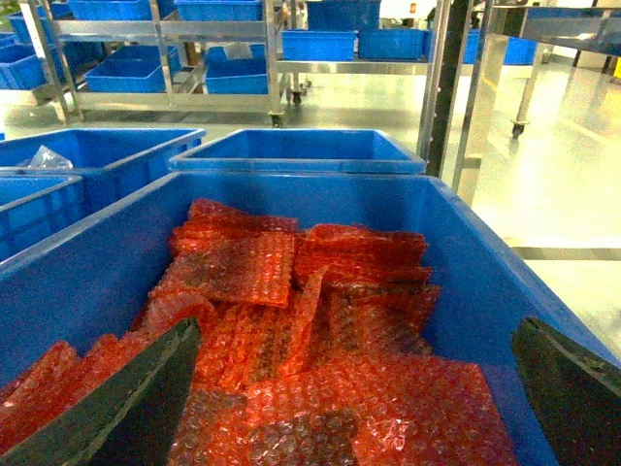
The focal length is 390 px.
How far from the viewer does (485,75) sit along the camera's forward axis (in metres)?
0.688

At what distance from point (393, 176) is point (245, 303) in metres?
0.272

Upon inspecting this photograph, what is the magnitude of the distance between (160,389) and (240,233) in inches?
15.53

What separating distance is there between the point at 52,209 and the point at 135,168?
0.631ft

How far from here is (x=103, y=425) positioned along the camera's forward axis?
64mm

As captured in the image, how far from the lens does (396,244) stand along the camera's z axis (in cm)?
43.7

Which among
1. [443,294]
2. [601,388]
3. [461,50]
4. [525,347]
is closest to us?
[601,388]

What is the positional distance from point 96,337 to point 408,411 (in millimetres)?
254

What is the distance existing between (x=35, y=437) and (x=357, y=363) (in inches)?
8.97

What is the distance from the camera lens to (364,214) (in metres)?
0.528

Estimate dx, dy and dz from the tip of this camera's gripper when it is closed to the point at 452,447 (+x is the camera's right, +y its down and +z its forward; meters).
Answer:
(0.066, 0.090, 0.112)

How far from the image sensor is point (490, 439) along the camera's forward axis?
0.221 meters

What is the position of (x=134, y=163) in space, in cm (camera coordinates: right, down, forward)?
(-28.4, -12.2, 60.9)

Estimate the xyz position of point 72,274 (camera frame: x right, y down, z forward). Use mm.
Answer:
(-187, 25, 299)

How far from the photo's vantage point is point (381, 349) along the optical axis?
14.00 inches

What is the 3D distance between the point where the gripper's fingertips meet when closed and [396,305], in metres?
0.326

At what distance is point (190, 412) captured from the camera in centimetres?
23.6

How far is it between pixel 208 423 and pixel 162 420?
0.170 m

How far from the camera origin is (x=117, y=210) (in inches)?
14.40

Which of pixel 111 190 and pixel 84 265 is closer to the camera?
pixel 84 265

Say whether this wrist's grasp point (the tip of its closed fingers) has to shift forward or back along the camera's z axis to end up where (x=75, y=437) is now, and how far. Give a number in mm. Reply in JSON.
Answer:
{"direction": "back", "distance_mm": 39}

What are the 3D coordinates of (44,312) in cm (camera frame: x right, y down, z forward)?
(-18.7, 4.9, 26.8)

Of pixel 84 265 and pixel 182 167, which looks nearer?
pixel 84 265

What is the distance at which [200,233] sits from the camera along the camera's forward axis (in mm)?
464

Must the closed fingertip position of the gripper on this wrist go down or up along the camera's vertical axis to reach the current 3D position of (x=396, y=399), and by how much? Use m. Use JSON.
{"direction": "down", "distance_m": 0.075}

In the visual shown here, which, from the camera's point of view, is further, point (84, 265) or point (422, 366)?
point (84, 265)

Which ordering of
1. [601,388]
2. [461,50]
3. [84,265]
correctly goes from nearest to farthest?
[601,388], [84,265], [461,50]
